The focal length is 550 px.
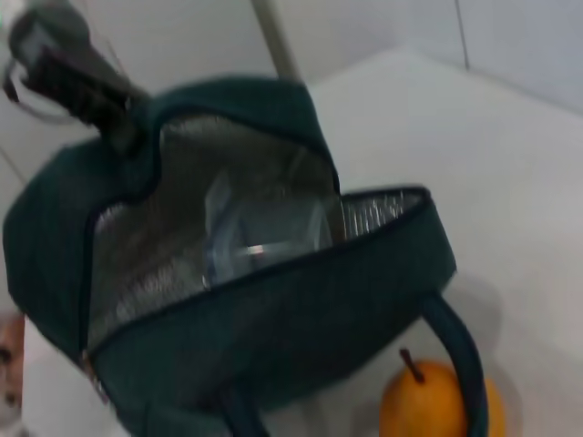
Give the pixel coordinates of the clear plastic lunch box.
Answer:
(260, 241)

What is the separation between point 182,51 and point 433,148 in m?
0.991

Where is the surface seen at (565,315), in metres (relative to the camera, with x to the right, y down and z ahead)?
(0.203, 0.072, 0.422)

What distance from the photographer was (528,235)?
0.496 metres

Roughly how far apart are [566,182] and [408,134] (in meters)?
0.206

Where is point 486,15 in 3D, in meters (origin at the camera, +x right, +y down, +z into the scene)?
(0.211, -0.229, 0.622)

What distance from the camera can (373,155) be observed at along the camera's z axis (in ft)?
2.213

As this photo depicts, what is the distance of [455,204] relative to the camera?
563 millimetres

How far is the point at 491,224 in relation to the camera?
52.2cm

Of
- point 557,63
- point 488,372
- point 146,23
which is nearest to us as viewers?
point 488,372

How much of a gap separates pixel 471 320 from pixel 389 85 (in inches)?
17.70

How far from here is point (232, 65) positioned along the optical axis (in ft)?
4.881

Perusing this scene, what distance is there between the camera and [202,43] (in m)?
1.442

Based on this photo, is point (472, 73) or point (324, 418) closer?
point (324, 418)

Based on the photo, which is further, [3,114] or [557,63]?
[3,114]

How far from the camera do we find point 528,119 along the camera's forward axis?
2.049 feet

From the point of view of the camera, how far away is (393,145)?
0.677m

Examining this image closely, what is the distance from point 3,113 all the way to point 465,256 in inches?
56.10
